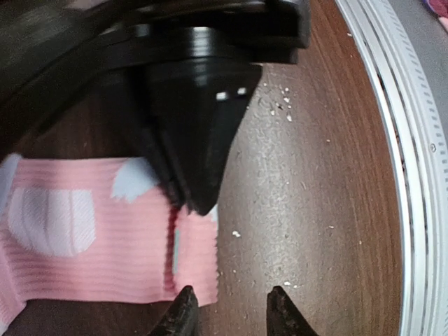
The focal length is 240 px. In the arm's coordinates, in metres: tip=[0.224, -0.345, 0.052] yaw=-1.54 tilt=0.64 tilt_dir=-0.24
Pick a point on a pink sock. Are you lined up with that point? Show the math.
Pink sock: at (92, 232)
Where the gripper would land if it went straight down: (219, 276)
Error right in the image ≈ -0.072 m
Error up in the image ≈ 0.023 m
Image right, in the arm's axes = (cos(yaw), sin(yaw)) = (cos(-1.54), sin(-1.54)) = (0.031, -1.000)
Image up, in the arm's axes = (-sin(yaw), cos(yaw)) = (1.000, 0.031)
Move = error right × image right + error up × image up = -0.072 × (0.031, -1.000) + 0.023 × (1.000, 0.031) = (0.021, 0.073) m
Goal = tip + move = (0.224, -0.345) + (0.021, 0.073) = (0.245, -0.272) m
Length of the move = √(0.021² + 0.073²) = 0.076 m
Lined up (within 0.02 m)? 0.076 ≥ 0.02, so no
